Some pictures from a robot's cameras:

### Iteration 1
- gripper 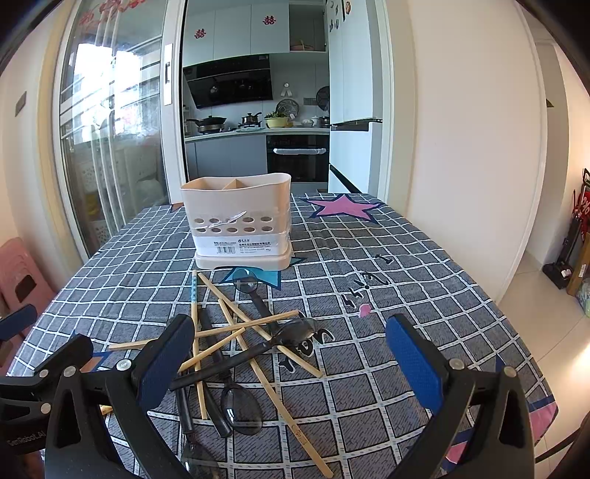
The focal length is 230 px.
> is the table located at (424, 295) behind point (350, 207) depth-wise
no

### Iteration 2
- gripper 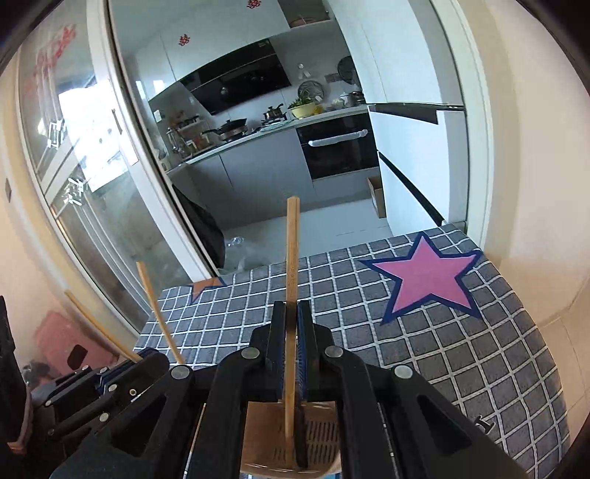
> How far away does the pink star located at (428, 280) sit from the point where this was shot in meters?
0.326 metres
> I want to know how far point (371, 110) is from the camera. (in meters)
0.940 metres
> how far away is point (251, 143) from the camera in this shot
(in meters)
1.658 metres

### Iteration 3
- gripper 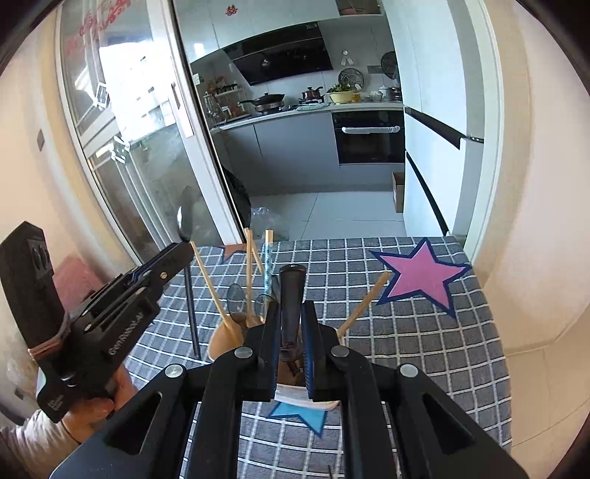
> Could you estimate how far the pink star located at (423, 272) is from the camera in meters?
0.422 metres
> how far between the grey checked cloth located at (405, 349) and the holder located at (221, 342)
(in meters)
0.284 metres
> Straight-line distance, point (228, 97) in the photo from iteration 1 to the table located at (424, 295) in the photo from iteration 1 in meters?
2.569 metres

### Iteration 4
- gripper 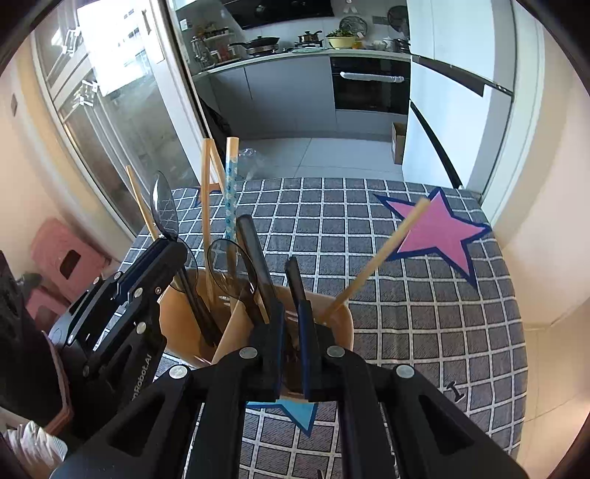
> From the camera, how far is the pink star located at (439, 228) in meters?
0.330 metres
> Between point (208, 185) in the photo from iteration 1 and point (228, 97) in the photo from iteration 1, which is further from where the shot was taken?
point (228, 97) in the photo from iteration 1
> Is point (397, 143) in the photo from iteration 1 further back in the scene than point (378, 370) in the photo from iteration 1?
yes
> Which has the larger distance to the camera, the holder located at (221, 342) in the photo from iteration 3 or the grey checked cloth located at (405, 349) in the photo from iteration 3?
the grey checked cloth
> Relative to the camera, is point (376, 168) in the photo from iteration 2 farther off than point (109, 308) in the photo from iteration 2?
yes
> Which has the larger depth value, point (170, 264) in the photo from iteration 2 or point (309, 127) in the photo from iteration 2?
point (309, 127) in the photo from iteration 2
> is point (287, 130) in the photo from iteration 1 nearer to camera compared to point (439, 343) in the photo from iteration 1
no
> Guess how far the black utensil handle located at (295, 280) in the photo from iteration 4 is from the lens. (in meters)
0.128 metres
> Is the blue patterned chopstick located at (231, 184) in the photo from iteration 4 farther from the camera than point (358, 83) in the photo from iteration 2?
no
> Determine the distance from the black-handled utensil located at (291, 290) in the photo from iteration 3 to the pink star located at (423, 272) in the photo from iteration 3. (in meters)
0.413 metres
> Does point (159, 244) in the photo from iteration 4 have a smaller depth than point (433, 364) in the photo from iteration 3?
yes
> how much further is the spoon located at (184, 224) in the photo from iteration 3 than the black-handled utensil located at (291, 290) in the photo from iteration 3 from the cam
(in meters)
0.056 metres
